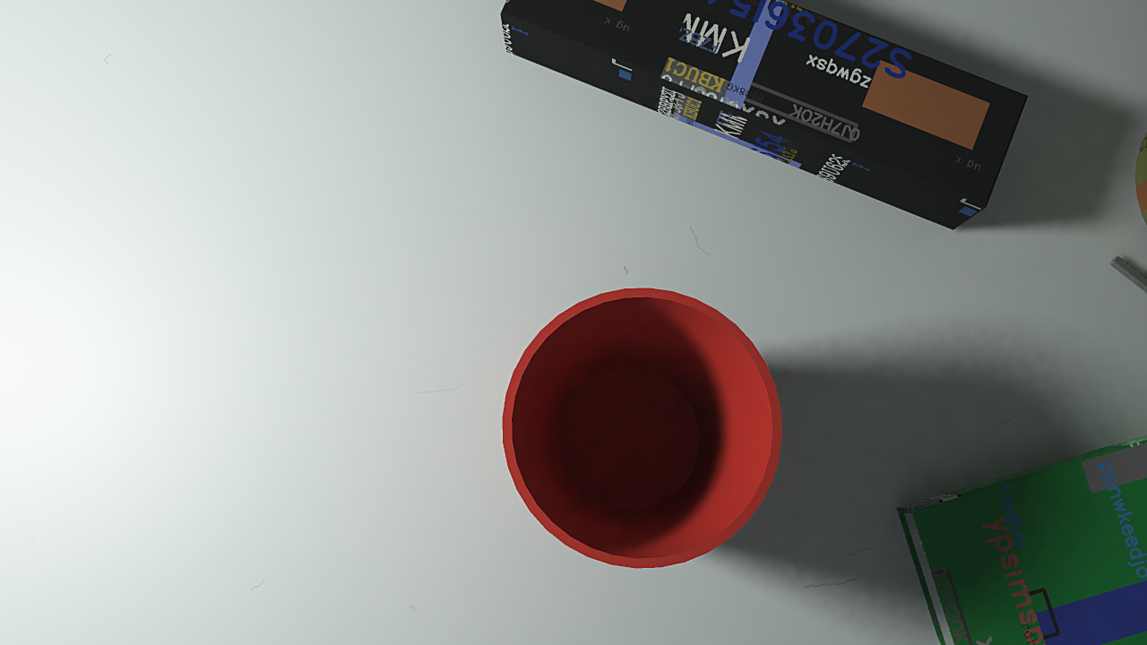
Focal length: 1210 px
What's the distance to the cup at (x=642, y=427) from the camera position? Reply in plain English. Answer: Depth: 47.1 centimeters.
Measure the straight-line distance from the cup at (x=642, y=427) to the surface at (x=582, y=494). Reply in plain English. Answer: The distance is about 3.5 centimeters.
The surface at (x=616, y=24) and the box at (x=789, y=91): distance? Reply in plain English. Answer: roughly 7.0 centimeters
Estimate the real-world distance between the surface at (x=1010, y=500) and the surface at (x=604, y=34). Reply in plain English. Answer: Around 23.1 centimeters, point to point.
